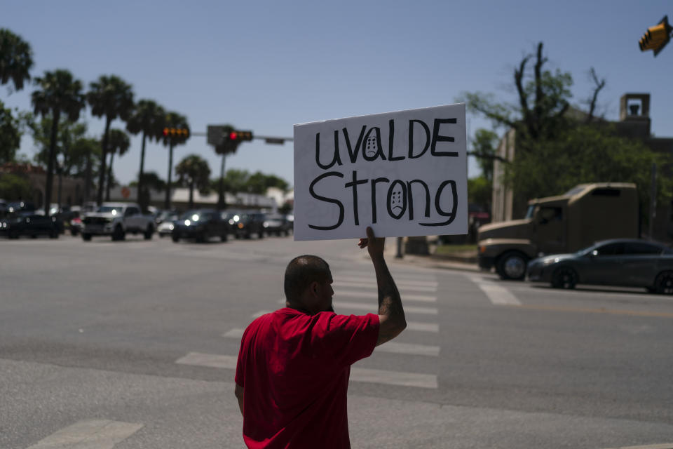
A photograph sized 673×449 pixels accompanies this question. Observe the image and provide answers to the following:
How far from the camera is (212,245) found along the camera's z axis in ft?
103

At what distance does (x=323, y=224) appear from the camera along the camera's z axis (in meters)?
2.88

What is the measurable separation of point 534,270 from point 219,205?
61.5 meters

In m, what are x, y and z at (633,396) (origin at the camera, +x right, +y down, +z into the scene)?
(3.15, 1.83, 6.51)

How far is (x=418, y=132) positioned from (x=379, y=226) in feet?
1.54

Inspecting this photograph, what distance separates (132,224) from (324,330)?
3375 centimetres

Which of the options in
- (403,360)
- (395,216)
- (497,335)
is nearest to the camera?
(395,216)

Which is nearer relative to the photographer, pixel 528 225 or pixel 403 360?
pixel 403 360

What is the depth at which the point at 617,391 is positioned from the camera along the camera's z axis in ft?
22.1

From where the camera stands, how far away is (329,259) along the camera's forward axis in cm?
2570

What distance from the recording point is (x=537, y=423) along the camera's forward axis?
5.56m

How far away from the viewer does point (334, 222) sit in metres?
2.88

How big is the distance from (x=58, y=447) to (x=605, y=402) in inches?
203

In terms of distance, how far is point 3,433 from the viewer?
4.93m

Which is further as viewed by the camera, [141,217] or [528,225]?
[141,217]

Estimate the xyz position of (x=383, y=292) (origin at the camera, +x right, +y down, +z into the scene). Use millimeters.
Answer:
(198, 290, 2607)

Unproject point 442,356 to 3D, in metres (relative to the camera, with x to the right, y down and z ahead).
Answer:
(1.42, 1.76, 8.20)

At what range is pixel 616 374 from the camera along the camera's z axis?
24.2ft

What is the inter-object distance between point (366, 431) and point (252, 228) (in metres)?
38.5

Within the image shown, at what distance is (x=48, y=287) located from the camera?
43.0 feet

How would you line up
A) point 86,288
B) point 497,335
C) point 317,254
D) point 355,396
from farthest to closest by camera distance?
point 317,254, point 86,288, point 497,335, point 355,396

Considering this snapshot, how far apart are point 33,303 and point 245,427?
9.90 m

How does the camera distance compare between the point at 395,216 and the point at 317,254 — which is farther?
the point at 317,254
